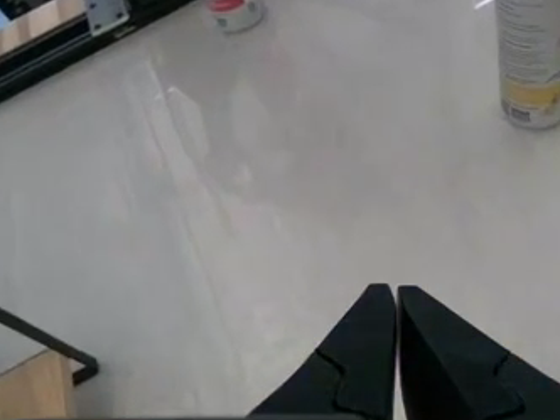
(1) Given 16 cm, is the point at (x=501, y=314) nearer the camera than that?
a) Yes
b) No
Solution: b
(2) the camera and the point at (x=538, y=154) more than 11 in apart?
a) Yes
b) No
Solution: a
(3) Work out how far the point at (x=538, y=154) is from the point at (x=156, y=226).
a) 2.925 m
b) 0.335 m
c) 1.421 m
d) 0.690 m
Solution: b
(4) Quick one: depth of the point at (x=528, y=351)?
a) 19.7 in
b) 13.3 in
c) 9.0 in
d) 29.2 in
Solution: b
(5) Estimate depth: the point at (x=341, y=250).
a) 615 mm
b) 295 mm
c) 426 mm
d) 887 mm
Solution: c
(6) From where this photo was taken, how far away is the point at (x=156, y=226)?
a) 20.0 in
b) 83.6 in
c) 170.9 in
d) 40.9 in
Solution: a
